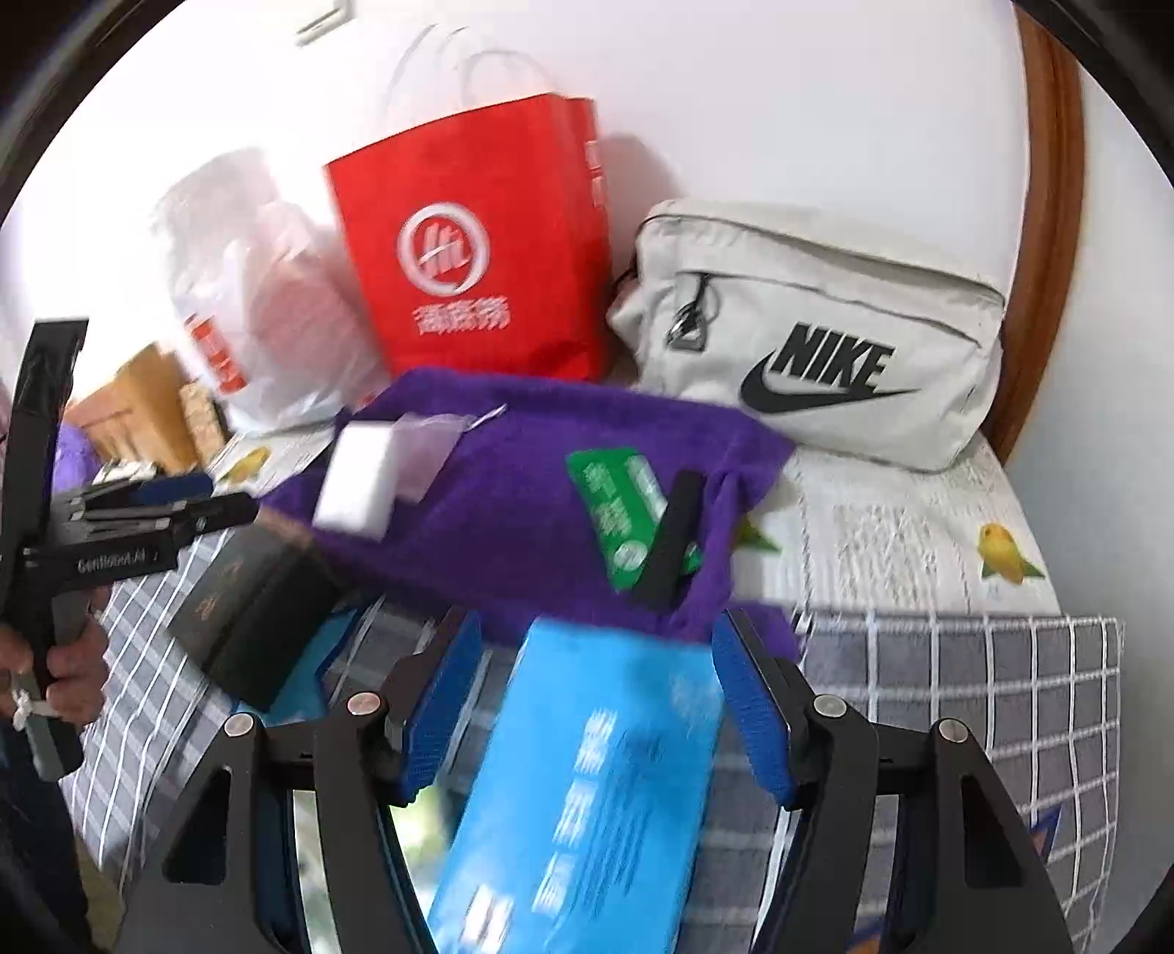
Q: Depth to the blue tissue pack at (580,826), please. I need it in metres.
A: ~0.126 metres
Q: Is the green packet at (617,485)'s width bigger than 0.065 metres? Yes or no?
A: no
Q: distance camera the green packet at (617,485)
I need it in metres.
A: ~0.314 metres
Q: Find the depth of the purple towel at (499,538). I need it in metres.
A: ~0.296 metres
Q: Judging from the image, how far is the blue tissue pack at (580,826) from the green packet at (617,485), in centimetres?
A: ~22.5 centimetres
